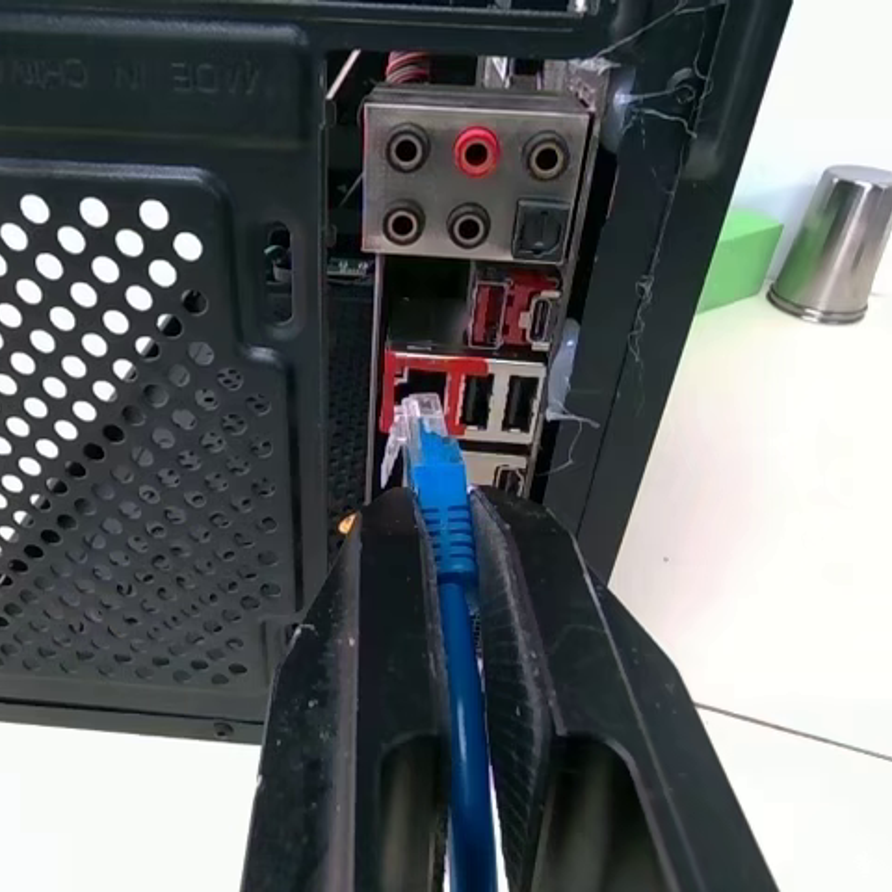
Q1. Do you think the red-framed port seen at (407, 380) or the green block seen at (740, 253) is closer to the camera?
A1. the red-framed port

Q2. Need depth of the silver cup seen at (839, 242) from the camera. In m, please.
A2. 0.436 metres

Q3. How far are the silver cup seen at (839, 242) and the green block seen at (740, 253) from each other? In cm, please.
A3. 5.4 centimetres

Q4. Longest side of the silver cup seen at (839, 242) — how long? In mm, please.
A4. 93 millimetres

